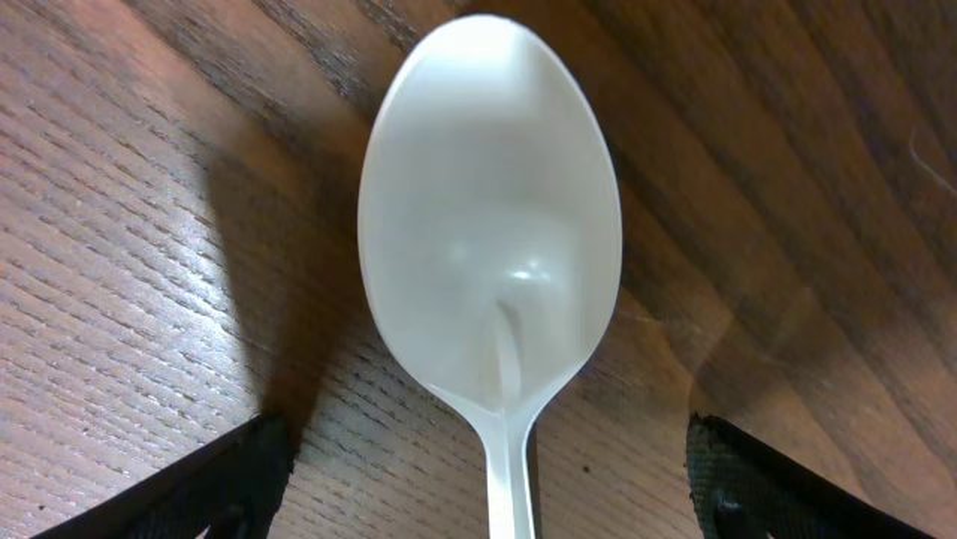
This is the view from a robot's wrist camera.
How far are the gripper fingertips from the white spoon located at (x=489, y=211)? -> 47 millimeters.
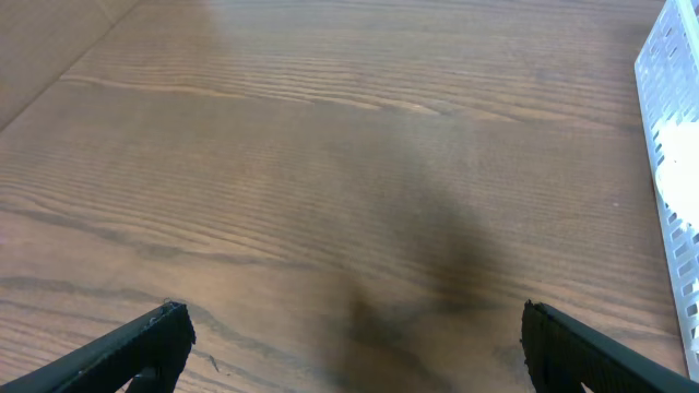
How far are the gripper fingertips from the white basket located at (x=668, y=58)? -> 349 millimeters.
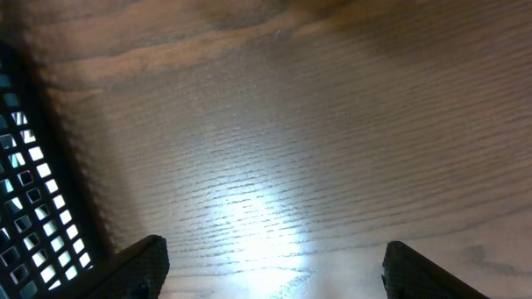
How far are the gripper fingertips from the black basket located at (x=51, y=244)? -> 174 millimeters.
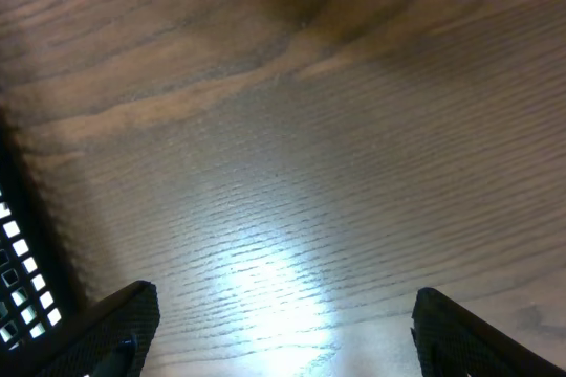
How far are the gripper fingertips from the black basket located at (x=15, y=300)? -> 179 millimeters.
